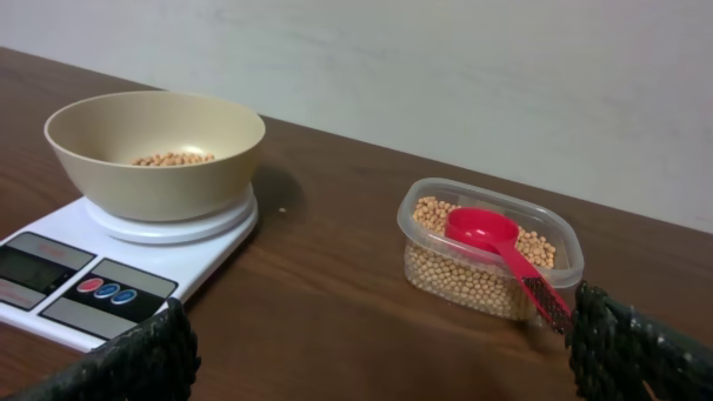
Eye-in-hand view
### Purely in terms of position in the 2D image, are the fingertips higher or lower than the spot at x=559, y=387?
higher

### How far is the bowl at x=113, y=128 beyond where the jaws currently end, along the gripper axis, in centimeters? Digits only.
28.3

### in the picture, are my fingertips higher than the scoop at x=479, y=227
no

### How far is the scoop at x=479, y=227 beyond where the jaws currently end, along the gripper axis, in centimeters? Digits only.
24.0

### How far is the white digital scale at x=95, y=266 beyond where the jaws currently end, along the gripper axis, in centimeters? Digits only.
16.5

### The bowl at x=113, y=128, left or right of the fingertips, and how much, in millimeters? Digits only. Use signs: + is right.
-250

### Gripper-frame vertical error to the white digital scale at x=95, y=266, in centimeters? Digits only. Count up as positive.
-9.5

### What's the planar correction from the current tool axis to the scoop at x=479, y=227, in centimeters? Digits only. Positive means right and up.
9.7, -10.1

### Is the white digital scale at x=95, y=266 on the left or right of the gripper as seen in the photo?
left

